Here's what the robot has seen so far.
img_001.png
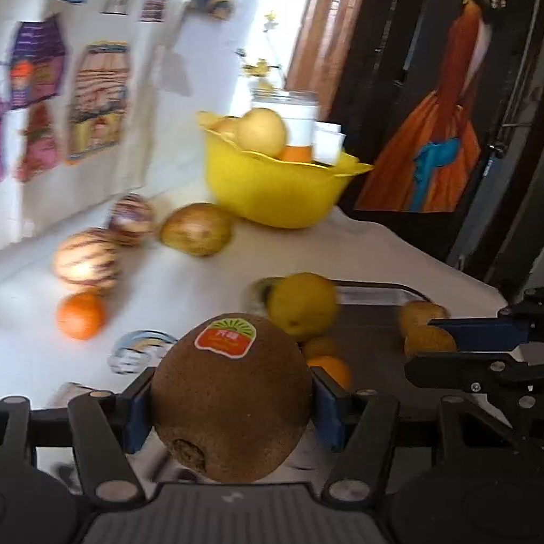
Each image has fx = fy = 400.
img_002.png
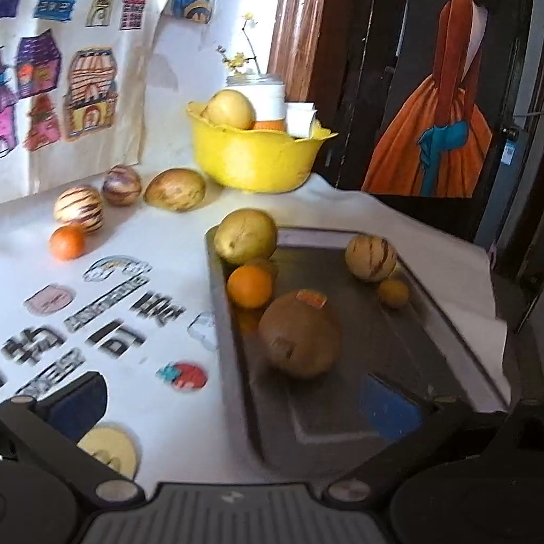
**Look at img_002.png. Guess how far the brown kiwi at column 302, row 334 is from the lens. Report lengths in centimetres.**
24

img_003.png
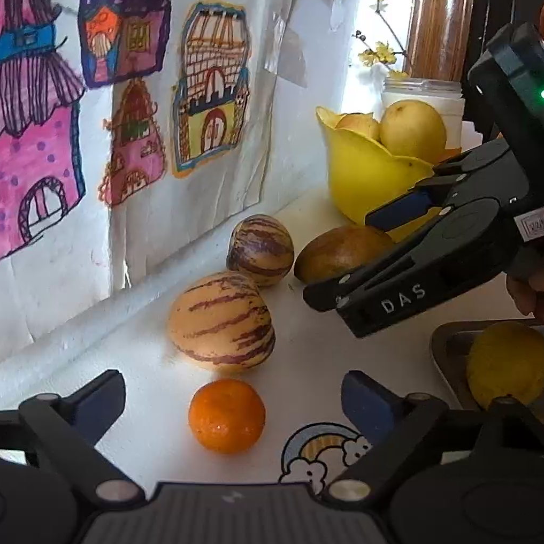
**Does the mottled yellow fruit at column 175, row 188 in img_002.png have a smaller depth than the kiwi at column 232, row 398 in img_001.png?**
no

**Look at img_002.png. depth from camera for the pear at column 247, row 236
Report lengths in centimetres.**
34

